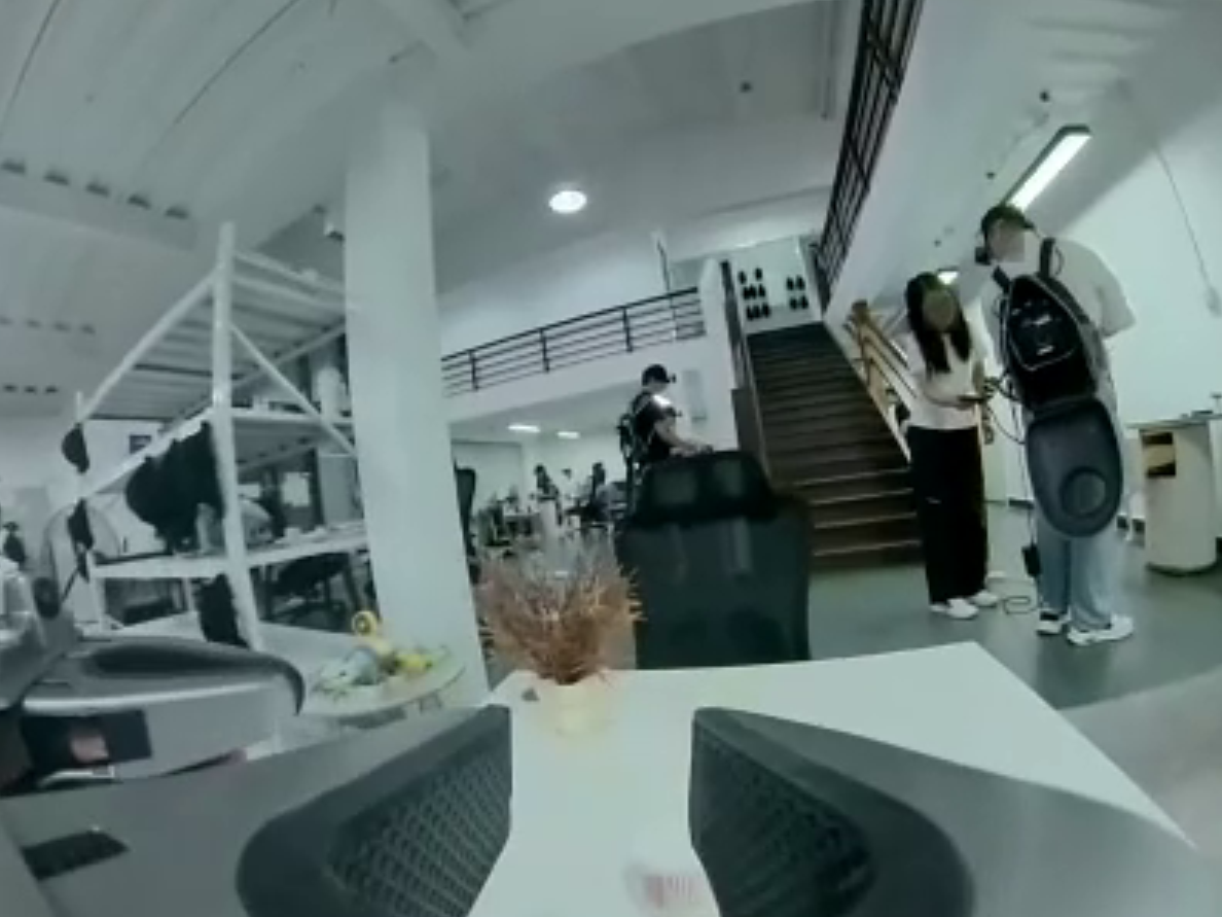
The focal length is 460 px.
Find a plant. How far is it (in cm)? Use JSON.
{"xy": [550, 619], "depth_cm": 54.0}
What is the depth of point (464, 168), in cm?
510.3
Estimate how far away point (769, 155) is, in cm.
544.2
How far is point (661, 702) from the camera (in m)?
0.64
